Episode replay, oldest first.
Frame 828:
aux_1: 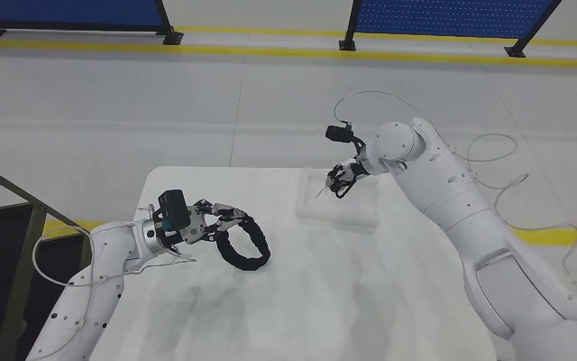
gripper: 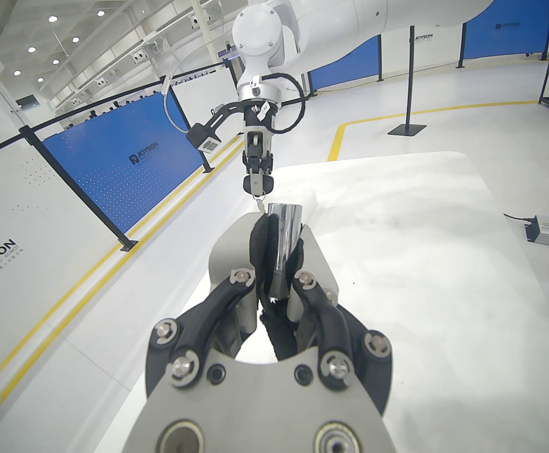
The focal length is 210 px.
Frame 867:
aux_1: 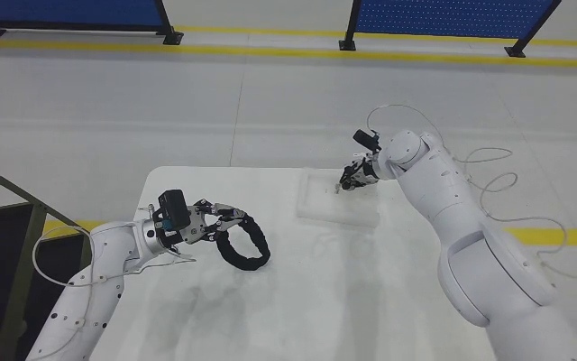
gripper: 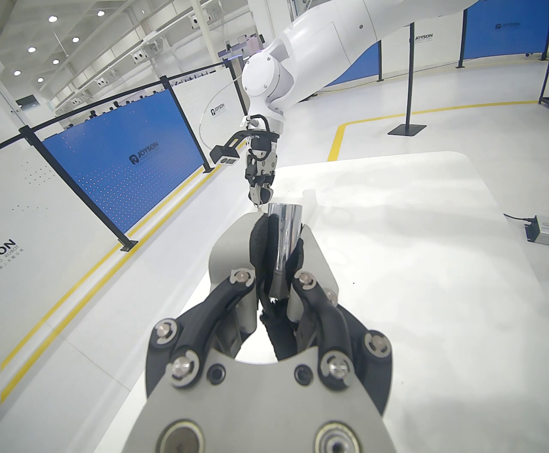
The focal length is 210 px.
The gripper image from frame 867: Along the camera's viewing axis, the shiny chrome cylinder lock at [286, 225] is 4 inches out.
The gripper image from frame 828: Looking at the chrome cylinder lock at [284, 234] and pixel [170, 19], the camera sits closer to the chrome cylinder lock at [284, 234].
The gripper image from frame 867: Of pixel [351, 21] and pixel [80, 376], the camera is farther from pixel [80, 376].
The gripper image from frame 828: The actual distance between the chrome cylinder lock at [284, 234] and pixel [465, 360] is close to 13 inches.
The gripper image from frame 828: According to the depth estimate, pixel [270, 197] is 25 inches from the camera.
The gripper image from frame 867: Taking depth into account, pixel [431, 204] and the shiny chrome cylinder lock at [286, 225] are 19 inches apart.
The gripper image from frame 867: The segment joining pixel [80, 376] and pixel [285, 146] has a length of 115 inches.
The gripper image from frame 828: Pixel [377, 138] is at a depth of 85 inches.
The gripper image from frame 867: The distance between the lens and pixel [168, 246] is 70 inches.
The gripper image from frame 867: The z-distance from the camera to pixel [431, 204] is 17 inches.
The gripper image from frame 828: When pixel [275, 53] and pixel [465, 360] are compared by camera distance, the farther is pixel [275, 53].
